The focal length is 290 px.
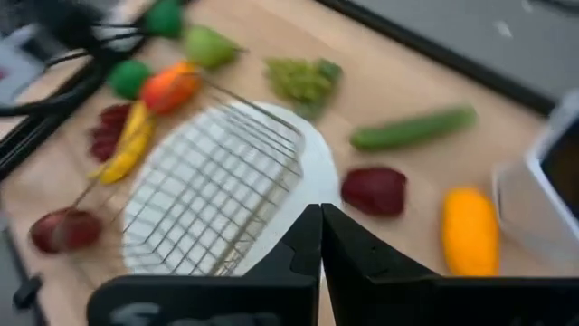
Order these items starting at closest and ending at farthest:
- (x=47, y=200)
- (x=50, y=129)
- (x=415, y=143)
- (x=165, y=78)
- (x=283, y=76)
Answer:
1. (x=415, y=143)
2. (x=283, y=76)
3. (x=165, y=78)
4. (x=47, y=200)
5. (x=50, y=129)

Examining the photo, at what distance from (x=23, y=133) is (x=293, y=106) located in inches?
23.16

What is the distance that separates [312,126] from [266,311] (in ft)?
1.44

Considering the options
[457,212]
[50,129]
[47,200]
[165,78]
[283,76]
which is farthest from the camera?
[50,129]

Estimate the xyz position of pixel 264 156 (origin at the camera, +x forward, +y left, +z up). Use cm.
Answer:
(46.8, 4.1, 1.4)

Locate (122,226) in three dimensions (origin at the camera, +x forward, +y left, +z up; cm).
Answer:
(49.3, 28.5, -10.5)

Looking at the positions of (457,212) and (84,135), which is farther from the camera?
(84,135)

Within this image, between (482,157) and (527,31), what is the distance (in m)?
0.22

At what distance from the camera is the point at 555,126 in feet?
0.81

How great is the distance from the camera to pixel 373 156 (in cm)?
42.4

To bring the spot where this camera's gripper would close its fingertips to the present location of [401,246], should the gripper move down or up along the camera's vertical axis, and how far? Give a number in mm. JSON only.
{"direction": "down", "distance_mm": 86}

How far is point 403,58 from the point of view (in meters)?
0.47

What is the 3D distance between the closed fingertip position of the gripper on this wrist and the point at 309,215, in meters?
0.02

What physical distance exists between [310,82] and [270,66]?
8.7cm

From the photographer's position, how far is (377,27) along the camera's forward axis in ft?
1.59

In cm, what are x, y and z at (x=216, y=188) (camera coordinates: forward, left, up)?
(47.1, 11.9, -3.8)

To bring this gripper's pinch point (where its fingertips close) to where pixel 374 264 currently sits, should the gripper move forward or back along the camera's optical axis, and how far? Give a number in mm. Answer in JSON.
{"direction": "back", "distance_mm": 48}

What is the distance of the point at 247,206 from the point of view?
447 millimetres

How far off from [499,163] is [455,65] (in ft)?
0.51

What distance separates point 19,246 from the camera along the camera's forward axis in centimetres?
53.5

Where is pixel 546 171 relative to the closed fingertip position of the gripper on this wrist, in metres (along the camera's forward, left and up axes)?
(0.132, -0.203, 0.013)

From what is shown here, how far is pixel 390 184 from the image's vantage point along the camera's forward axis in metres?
0.35

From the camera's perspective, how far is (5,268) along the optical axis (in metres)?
0.53

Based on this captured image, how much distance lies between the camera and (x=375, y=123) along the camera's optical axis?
0.44m

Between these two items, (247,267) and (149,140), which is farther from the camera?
(149,140)

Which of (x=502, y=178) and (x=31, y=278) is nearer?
(x=502, y=178)

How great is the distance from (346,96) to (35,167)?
2.095 ft
